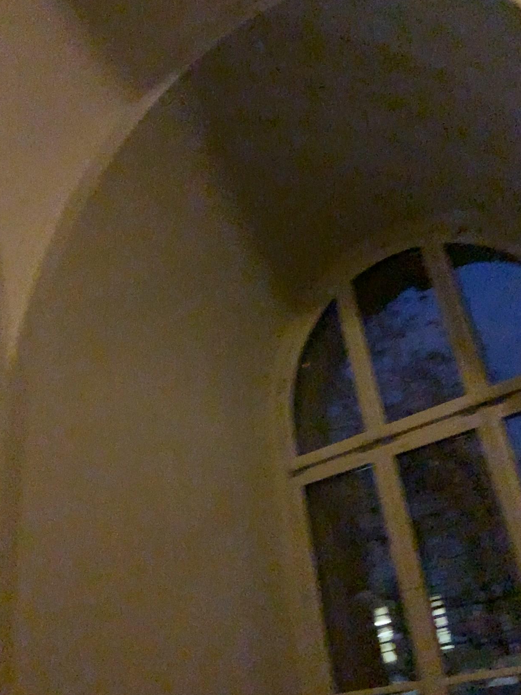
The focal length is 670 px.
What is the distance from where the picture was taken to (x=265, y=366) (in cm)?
388

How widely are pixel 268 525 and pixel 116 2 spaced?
2.52 meters

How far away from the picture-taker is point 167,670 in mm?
2768

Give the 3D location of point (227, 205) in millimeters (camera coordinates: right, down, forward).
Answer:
(-168, -720, 3385)

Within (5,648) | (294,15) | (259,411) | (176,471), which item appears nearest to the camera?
(5,648)

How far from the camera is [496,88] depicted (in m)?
2.30

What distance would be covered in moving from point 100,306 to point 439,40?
1.86m

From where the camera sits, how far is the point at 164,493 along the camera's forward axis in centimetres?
314

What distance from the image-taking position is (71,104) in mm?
2979

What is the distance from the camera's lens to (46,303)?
3015 millimetres

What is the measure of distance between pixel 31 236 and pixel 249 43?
1.30 metres

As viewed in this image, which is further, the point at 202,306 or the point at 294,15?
the point at 202,306

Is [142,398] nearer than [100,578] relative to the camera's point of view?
No

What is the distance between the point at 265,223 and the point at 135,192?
72 centimetres

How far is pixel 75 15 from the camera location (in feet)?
9.04

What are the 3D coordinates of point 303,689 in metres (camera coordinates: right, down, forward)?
(0.20, 1.55, 3.13)

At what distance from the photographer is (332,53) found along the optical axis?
2.68 m

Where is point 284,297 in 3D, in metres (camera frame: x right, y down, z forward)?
(0.14, -0.29, 3.84)

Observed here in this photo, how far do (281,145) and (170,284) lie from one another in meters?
0.89

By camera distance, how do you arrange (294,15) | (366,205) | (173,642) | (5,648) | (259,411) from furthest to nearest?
(259,411), (366,205), (173,642), (294,15), (5,648)

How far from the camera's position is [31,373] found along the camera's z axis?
2.91m

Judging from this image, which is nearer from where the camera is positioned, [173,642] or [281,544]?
[173,642]

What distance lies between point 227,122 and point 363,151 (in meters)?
0.66
